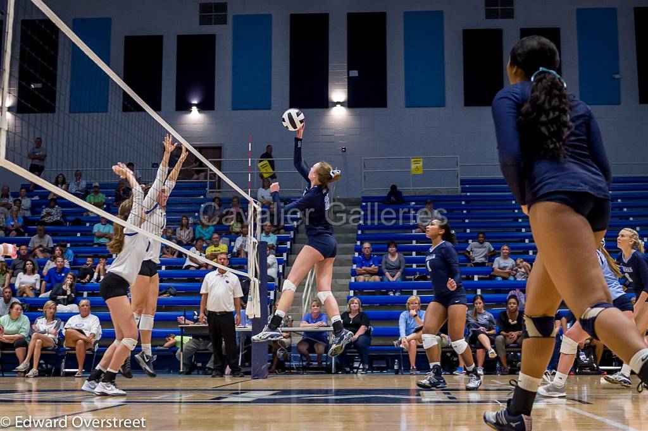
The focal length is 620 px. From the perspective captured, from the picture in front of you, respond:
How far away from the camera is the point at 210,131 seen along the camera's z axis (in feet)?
70.7

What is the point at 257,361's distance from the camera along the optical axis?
10094 millimetres

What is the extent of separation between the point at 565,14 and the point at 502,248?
10378mm

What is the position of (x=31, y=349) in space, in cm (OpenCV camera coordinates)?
(-576, 264, 1225)

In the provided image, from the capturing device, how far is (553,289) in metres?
3.31

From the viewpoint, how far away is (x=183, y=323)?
13.0m

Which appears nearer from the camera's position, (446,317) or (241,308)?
(446,317)

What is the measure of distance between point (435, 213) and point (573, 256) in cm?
1529

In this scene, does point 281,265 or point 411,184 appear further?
point 411,184

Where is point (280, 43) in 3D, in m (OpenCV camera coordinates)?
(-1.51, -5.99, 21.61)

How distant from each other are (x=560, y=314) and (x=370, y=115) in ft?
34.8

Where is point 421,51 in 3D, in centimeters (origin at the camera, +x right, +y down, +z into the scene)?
(333, -559, 2119)

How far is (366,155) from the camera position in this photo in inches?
830

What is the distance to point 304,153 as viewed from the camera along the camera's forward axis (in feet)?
69.6

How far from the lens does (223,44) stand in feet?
71.1

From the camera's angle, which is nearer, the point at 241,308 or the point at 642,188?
the point at 241,308

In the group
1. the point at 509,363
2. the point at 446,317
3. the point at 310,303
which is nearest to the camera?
the point at 446,317

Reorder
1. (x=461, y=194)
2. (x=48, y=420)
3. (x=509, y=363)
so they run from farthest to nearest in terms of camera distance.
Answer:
(x=461, y=194) → (x=509, y=363) → (x=48, y=420)

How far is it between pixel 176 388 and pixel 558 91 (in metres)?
6.57

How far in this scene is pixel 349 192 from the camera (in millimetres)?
20891

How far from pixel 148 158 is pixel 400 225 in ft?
28.1

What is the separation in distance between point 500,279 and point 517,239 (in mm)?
2705

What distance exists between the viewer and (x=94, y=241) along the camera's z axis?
16.7 meters
